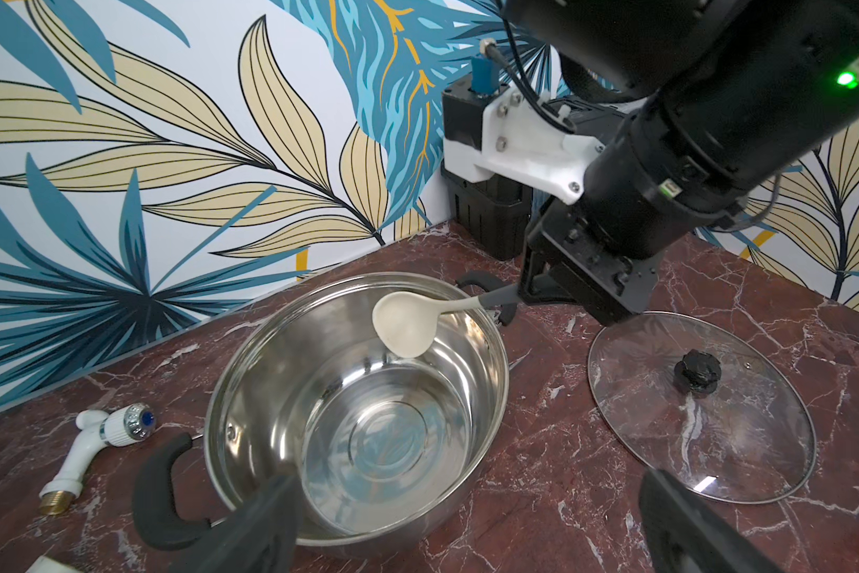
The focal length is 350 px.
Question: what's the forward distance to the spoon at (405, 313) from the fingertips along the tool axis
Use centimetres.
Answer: 29.0 centimetres

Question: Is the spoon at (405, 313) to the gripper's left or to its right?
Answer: left

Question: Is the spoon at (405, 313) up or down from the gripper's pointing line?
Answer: down

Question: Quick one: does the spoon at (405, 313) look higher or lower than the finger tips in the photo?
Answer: higher

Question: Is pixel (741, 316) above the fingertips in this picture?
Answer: yes

